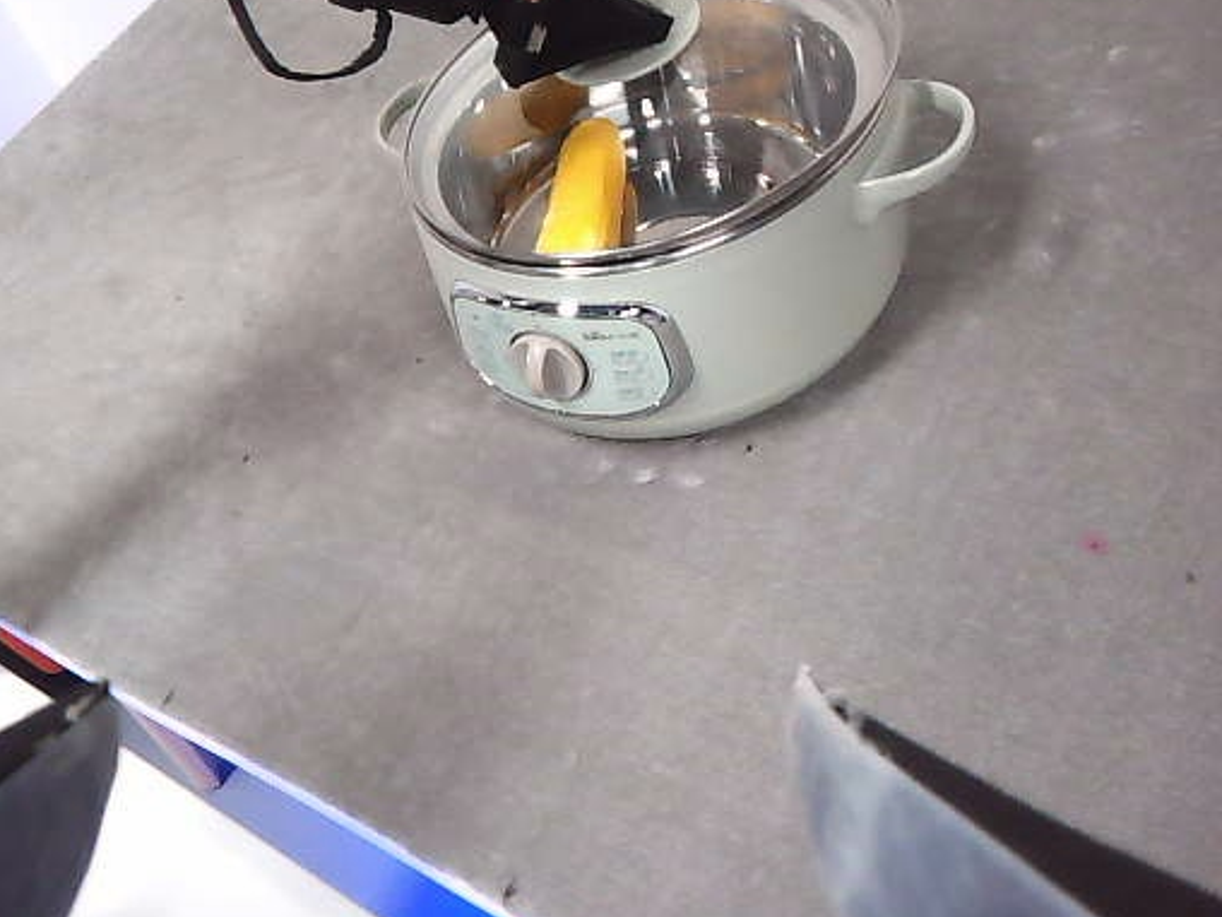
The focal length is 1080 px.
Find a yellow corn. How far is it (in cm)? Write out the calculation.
Location: (585, 208)
Endpoints: (554, 183), (623, 192)
Size in pixels = √((623 - 554)² + (192 - 183)²) = 70 px
True size ≈ 3.7 cm
Distance = focal length · true size / size in pixels = 1080 · 3.7 / 70 = 57.1 cm
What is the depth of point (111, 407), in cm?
71.9
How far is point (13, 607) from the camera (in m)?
0.641
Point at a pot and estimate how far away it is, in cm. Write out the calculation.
Location: (756, 261)
Endpoints: (447, 313), (901, 80)
Size in pixels = √((901 - 447)² + (313 - 80)²) = 510 px
True size ≈ 22.7 cm
Distance = focal length · true size / size in pixels = 1080 · 22.7 / 510 = 48.1 cm
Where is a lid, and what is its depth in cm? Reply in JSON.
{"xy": [734, 128], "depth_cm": 59.4}
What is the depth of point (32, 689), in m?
0.605
